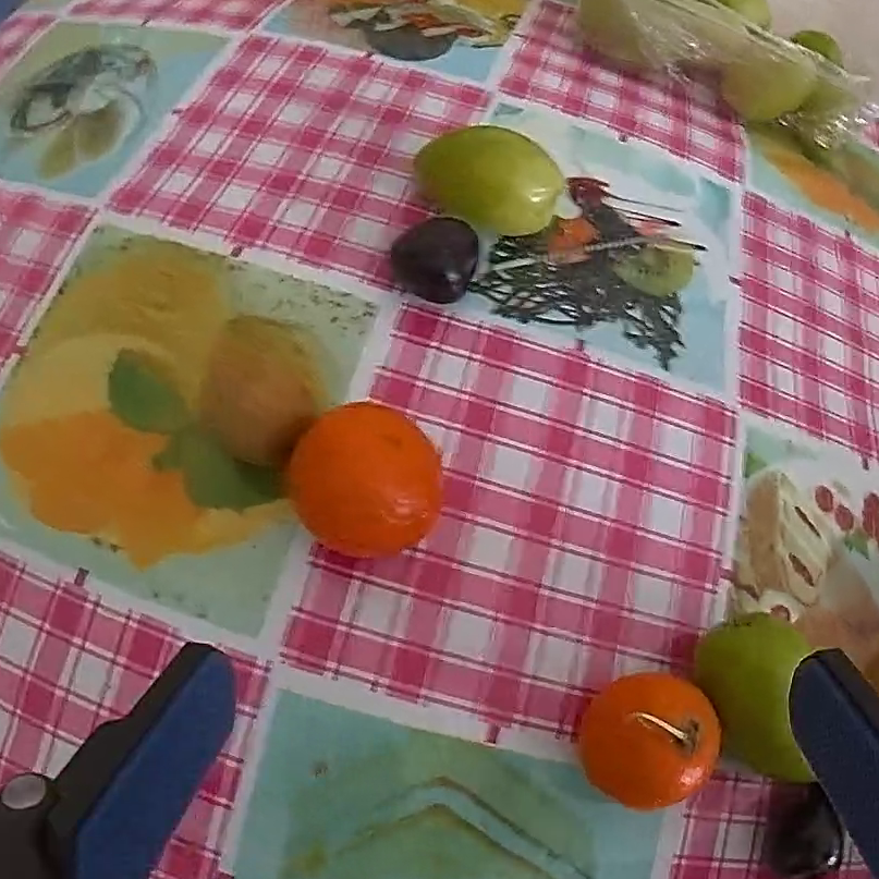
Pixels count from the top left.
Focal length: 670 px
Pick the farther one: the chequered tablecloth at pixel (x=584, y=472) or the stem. chequered tablecloth
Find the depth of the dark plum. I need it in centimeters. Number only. 16
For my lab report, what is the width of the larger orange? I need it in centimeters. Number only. 4
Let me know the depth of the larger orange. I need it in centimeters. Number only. 16
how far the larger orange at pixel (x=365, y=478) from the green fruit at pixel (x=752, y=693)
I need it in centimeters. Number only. 12
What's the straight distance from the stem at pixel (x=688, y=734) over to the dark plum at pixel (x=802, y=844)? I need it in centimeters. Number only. 6
